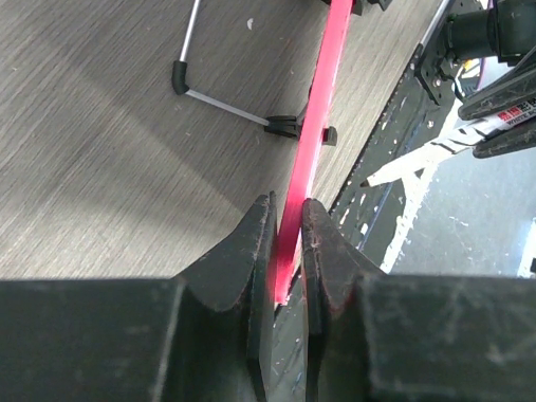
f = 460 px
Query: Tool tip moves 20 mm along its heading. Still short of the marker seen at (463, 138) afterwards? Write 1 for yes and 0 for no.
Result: 1
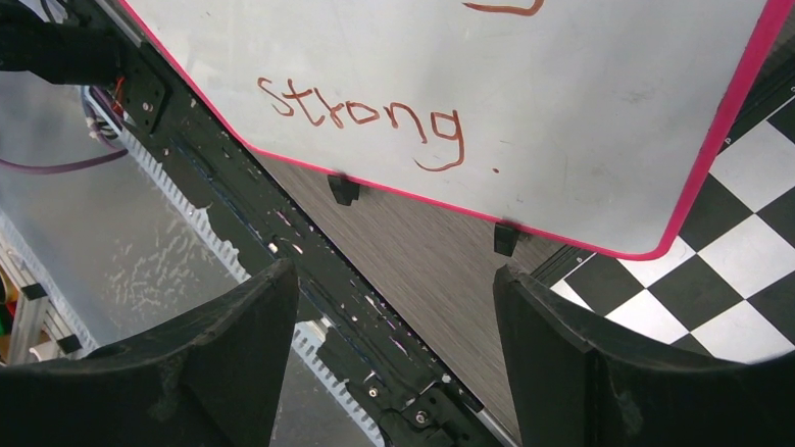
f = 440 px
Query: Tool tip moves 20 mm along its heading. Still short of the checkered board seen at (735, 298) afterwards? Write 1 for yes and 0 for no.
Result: 1
